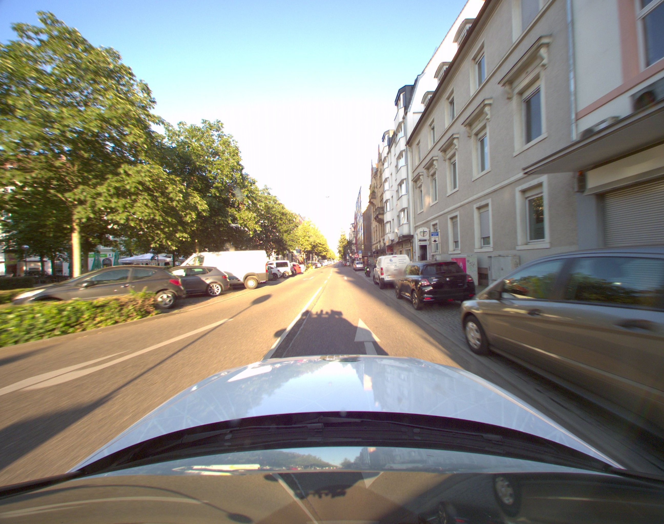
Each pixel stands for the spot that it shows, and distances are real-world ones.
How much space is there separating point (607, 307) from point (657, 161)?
18.8ft

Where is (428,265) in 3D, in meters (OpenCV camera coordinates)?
(2.78, 0.15, 7.51)

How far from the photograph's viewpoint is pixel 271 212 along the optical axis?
30.4 meters

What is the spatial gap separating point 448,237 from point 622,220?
366 inches

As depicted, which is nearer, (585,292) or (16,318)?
(585,292)

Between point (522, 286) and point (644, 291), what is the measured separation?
4.93 feet

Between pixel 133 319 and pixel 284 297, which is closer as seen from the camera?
pixel 133 319

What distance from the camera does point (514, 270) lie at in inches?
128

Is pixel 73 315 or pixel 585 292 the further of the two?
pixel 73 315

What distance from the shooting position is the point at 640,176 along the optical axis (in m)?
5.29

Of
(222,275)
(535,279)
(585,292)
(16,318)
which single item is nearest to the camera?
(585,292)

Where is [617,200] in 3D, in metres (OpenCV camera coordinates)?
(6.85, -1.44, 6.06)

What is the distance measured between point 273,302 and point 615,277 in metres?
9.37

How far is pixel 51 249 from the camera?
27.6 m

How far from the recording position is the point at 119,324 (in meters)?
6.12

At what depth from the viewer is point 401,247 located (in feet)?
88.2

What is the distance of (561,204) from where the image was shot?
24.5 feet

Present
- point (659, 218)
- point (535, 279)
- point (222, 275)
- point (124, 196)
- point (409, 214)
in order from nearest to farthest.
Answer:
1. point (535, 279)
2. point (659, 218)
3. point (124, 196)
4. point (222, 275)
5. point (409, 214)

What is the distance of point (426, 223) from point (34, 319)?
19.5m

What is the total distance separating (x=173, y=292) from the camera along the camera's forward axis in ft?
28.0

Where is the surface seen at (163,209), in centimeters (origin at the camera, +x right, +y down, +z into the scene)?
(-667, -195, 958)

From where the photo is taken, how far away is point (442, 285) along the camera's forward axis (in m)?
6.69

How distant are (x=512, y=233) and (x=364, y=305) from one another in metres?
6.47
